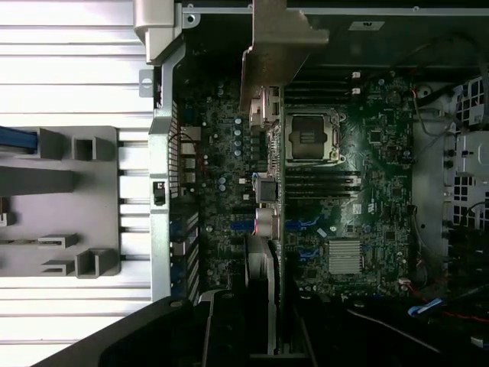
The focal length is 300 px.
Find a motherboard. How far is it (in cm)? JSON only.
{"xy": [345, 164], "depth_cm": 39.8}
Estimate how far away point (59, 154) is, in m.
0.404
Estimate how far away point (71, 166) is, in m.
0.409
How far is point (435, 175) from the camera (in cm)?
41.3
